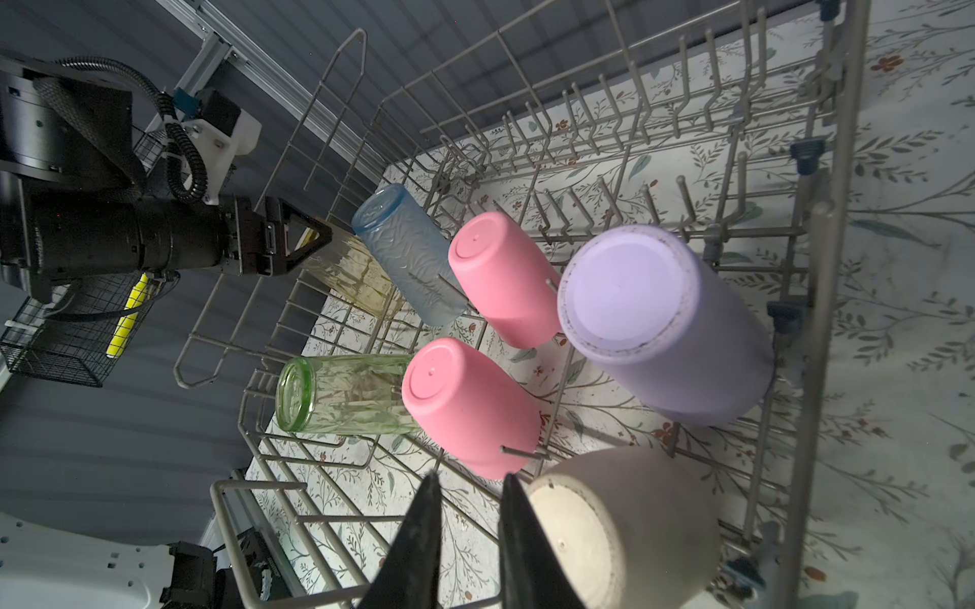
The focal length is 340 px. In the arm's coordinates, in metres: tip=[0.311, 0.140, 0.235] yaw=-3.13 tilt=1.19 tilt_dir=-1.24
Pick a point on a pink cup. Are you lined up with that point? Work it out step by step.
Pink cup: pixel (502, 269)
Going straight down, the gripper lands at: (574, 510)
Gap right in the image ≈ -0.034 m
Gap up in the image ≈ 0.149 m
Image right, in the arm's axes = (cos(yaw), sin(yaw)) = (cos(-3.13), sin(-3.13)) = (-1.000, -0.012)
Image up, in the arm's axes = (-sin(yaw), cos(yaw)) = (0.012, -1.000)
Move = gap right × image right + gap up × image up = -0.034 × (-1.000, -0.012) + 0.149 × (0.012, -1.000) = (0.036, -0.149) m
New position = tip + move = (0.311, 0.140) + (0.036, -0.149) = (0.347, -0.009) m
Length of the move = √(0.036² + (-0.149)²) = 0.153 m
Lined up (within 0.02 m)? 0.153 ≥ 0.02, so no
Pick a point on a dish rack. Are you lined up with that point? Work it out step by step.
Dish rack: pixel (682, 128)
Going straight down, the gripper lands at: (574, 510)
Gap right in the image ≈ 0.126 m
Gap up in the image ≈ 0.322 m
Image right, in the arm's axes = (cos(yaw), sin(yaw)) = (cos(-3.13), sin(-3.13)) = (-1.000, -0.012)
Image up, in the arm's axes = (-sin(yaw), cos(yaw)) = (0.012, -1.000)
Move = gap right × image right + gap up × image up = 0.126 × (-1.000, -0.012) + 0.322 × (0.012, -1.000) = (-0.122, -0.324) m
New position = tip + move = (0.311, 0.140) + (-0.122, -0.324) = (0.189, -0.184) m
Length of the move = √((-0.122)² + (-0.324)²) = 0.346 m
Lined up (within 0.02 m)? 0.346 ≥ 0.02, so no
